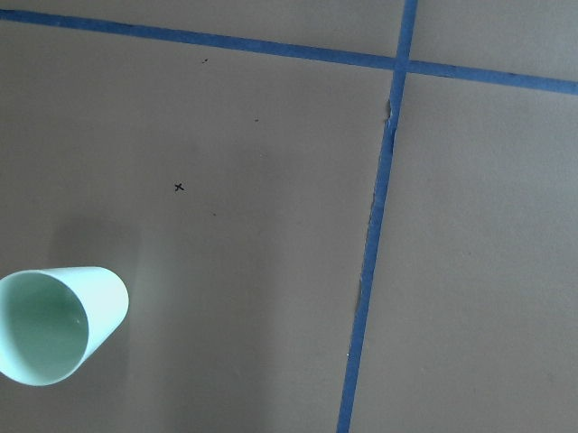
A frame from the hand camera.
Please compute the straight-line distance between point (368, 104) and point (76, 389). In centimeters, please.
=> Taking depth into account, point (368, 104) and point (76, 389) are 34.4 centimeters apart.
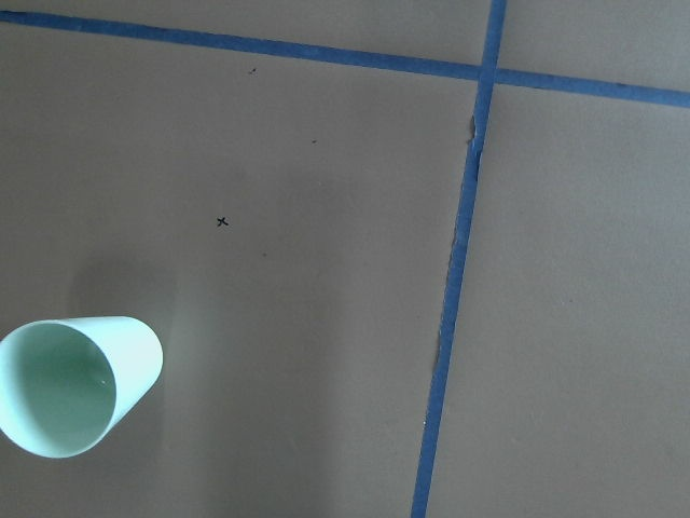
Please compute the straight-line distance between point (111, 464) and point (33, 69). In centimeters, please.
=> Taking depth into account, point (111, 464) and point (33, 69) are 28.8 centimeters apart.
